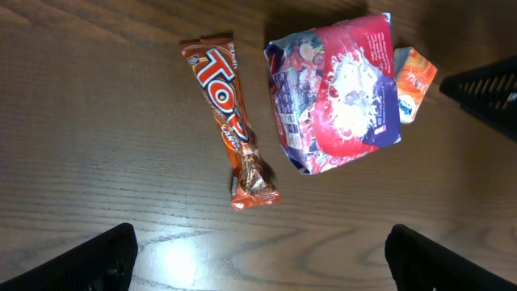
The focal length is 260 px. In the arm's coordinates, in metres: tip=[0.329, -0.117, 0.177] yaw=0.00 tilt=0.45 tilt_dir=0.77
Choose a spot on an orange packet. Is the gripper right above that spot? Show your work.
Orange packet: at (208, 53)
Where the gripper would land: (201, 152)
Offset right in the image ≈ 0.006 m
Offset up in the image ≈ 0.094 m
Image right, in the arm's axes = (cos(yaw), sin(yaw)) = (cos(0.00), sin(0.00)) = (1.000, 0.000)
Image up, in the arm's axes = (-sin(yaw), cos(yaw)) = (0.000, 1.000)
Move = offset right × image right + offset up × image up = 0.006 × (1.000, 0.000) + 0.094 × (0.000, 1.000) = (0.006, 0.094) m
Target = tip + move = (0.329, -0.117) + (0.006, 0.094) = (0.335, -0.023) m
Distance to move = √(0.006² + 0.094²) = 0.094 m
Lined up (within 0.02 m)? 0.094 ≥ 0.02, so no
